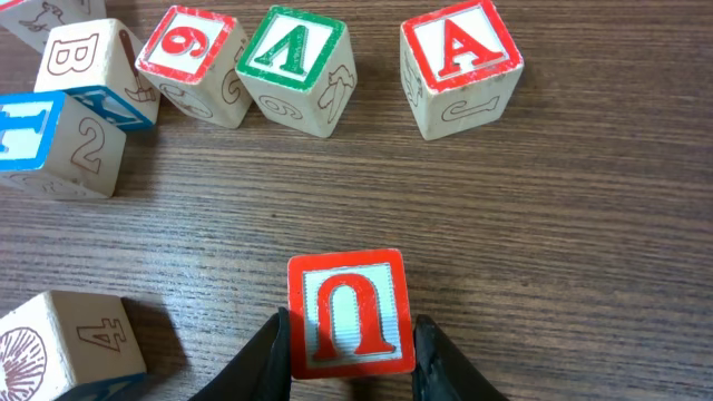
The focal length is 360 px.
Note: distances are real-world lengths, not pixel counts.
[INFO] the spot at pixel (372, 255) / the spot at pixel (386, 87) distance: 0.083 m
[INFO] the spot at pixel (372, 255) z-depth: 0.093 m
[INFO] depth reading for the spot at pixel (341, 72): 0.131 m
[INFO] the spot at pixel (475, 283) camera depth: 0.120 m
